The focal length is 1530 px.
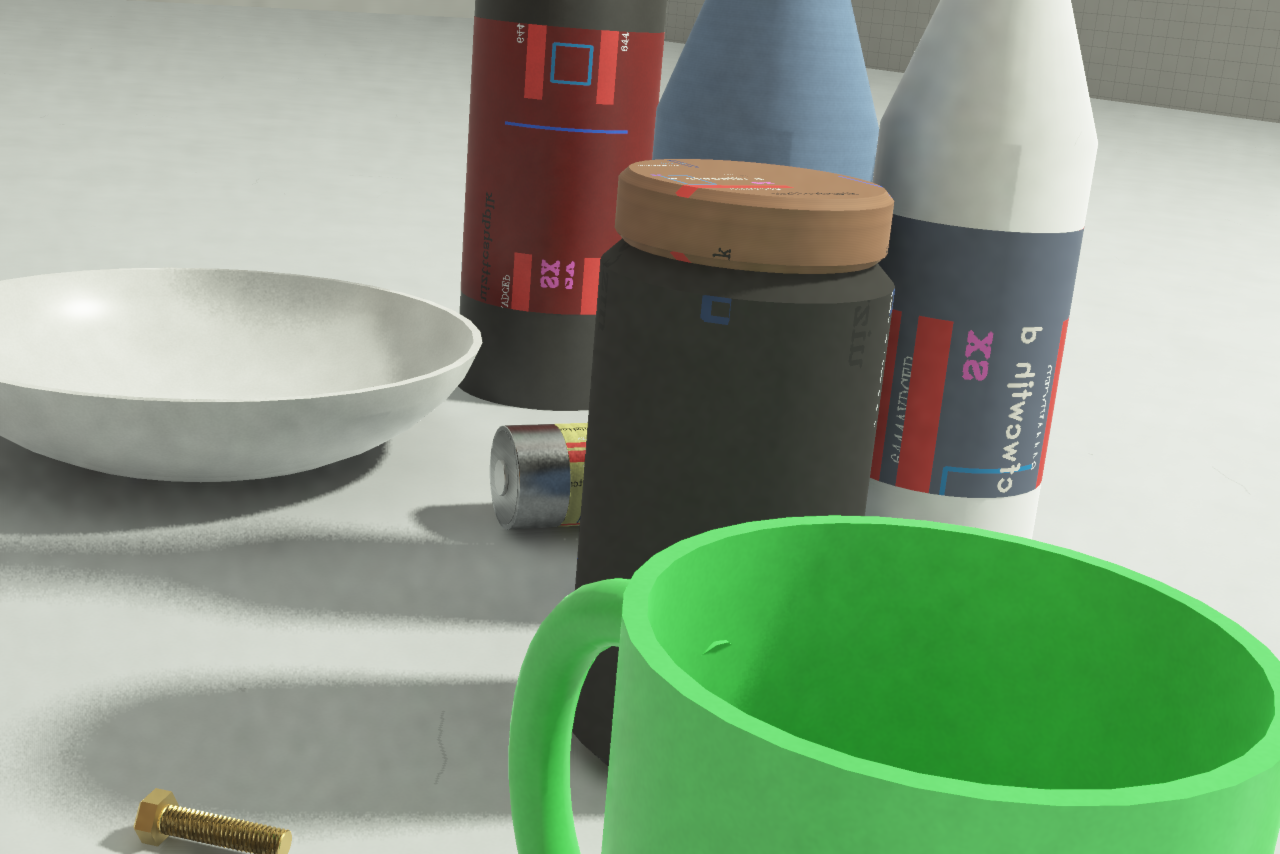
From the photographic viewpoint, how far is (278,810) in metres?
0.319

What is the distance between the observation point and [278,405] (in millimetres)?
453

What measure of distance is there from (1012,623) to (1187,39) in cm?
296.5

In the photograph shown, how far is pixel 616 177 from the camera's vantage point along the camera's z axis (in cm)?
59.9

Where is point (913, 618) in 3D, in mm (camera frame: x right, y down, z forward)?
(40, 28, 222)

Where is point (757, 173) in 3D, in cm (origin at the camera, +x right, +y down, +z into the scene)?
(2.5, -5.5, 33.1)

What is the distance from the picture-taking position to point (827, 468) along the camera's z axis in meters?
0.316

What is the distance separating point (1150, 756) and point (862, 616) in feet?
0.141

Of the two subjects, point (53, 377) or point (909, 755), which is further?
point (53, 377)

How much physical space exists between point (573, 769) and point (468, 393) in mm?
306

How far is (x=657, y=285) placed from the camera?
0.306m

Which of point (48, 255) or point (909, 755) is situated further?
point (48, 255)

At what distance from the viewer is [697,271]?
30.5 cm

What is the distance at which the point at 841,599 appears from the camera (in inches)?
8.67

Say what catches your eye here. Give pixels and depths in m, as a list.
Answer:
- bowl (218,358): 0.603 m

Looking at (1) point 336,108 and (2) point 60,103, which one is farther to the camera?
(1) point 336,108

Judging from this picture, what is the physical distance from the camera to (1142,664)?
205mm
